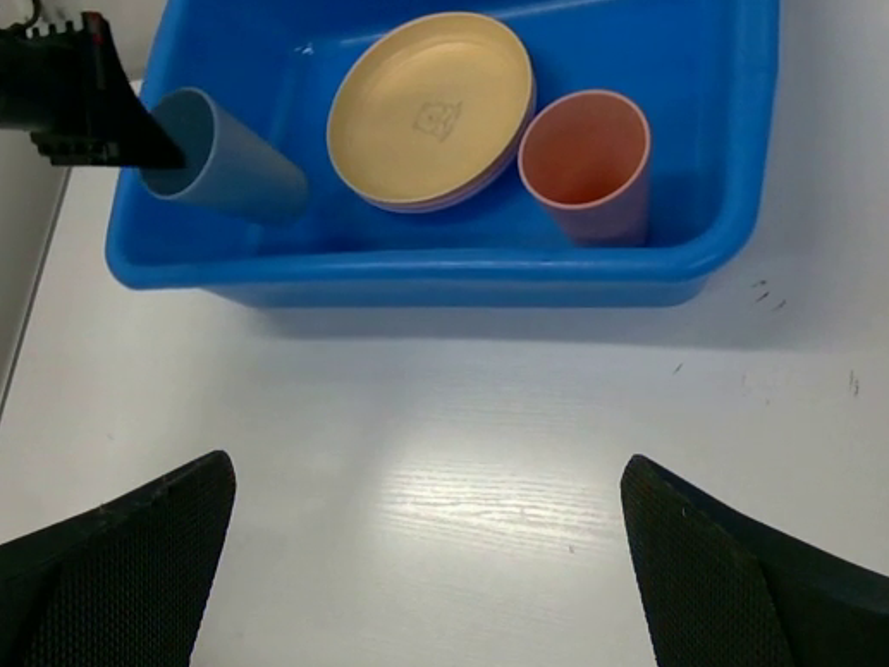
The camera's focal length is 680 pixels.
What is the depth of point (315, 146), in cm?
69.9
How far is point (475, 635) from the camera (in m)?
0.518
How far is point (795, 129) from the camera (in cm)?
52.6
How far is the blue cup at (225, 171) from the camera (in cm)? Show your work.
Physical span ≈ 7.2 cm
Endpoints: (216, 209), (238, 120)
Span in the image = √((238 − 216)² + (209 − 120)²) = 92 px
Distance from the camera = focal length × physical span / span in the image = 680 × 7.2 / 92 = 53.2 cm
